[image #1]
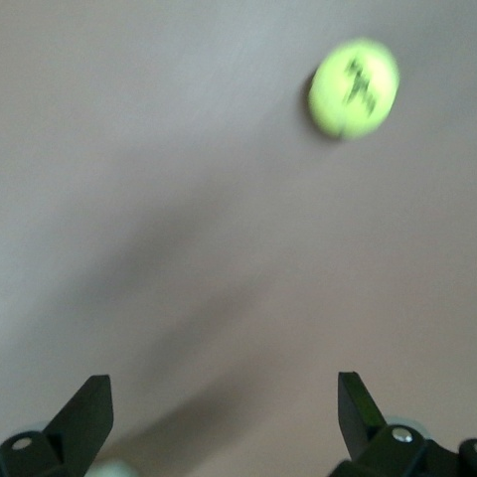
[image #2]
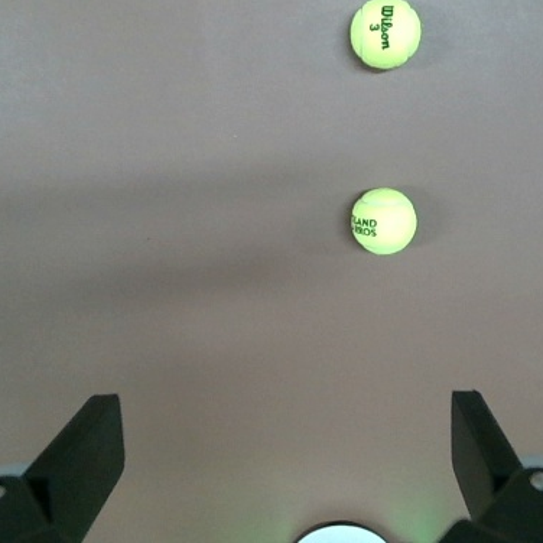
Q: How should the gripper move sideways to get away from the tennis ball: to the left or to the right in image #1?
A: Left
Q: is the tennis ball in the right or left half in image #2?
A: Right
